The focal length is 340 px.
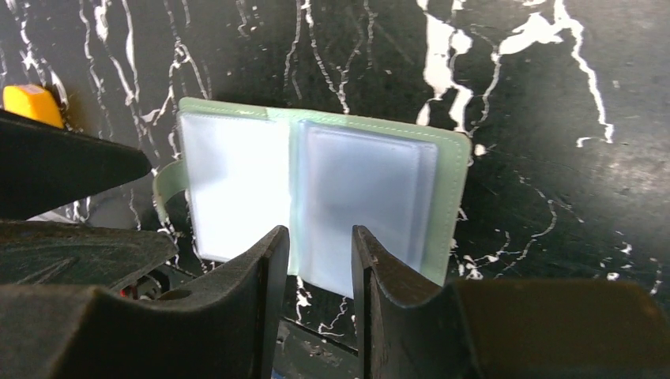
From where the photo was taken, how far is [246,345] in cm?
8.2

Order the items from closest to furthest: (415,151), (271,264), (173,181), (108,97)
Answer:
(271,264) → (415,151) → (173,181) → (108,97)

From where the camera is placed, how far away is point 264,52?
0.567ft

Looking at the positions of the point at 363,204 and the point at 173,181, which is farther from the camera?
the point at 173,181

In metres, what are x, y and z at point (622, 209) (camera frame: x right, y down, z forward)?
(0.107, 0.006, 0.126)

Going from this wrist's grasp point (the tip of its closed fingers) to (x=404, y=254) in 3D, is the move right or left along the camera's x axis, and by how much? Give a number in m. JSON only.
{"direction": "right", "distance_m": 0.041}

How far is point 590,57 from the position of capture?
4.52 inches

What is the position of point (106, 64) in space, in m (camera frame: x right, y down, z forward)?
(-0.158, -0.089, 0.233)

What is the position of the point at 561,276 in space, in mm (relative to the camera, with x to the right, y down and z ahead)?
(97, 36, 145)

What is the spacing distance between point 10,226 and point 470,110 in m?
0.168

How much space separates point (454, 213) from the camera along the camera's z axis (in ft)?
0.502

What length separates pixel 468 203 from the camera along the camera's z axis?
153 mm

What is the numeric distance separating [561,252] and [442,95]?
0.270 ft

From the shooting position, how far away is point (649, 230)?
0.125 m

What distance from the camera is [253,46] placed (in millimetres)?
174

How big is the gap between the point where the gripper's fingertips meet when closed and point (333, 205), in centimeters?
2.8

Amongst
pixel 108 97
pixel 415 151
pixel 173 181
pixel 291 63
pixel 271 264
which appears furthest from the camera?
pixel 108 97

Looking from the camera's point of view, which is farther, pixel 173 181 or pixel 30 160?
pixel 173 181

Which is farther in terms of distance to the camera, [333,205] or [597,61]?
[333,205]

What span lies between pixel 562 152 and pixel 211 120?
0.524 ft

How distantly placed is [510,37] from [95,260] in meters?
0.176

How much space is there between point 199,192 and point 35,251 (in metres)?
0.087

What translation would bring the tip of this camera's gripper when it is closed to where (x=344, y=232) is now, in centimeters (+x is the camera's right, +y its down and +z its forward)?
(1.3, 0.3, 2.7)

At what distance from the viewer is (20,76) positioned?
0.291m

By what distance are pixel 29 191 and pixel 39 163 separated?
0.016 m

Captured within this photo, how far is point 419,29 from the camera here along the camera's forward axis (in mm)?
136

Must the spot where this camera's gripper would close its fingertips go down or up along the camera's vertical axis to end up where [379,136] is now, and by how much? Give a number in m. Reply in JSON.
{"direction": "up", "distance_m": 0.043}
